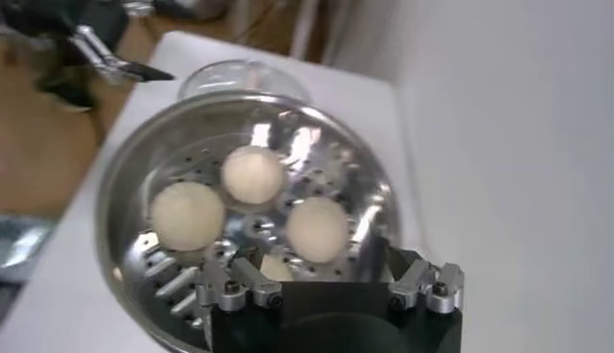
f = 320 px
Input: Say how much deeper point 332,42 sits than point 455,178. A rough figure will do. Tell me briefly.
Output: Depth difference is 141 centimetres.
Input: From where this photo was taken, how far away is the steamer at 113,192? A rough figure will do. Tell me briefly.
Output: The steamer at 113,192 sits about 30 centimetres away.
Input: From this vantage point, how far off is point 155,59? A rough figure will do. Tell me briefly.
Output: Looks like 69 centimetres.
